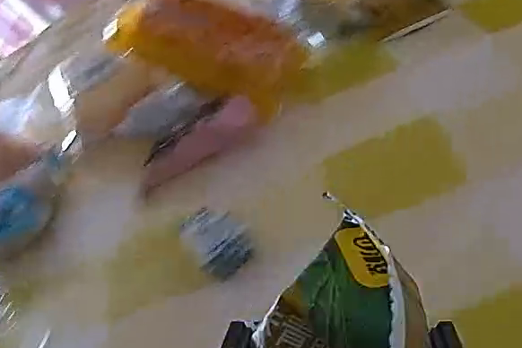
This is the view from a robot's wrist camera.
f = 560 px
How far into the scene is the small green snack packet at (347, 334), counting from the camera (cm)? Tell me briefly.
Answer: Roughly 10.0 cm.
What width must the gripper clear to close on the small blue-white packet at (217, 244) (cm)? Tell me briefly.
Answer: Close to 2.5 cm.
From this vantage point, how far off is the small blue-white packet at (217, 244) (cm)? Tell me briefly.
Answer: Maybe 22.4 cm.
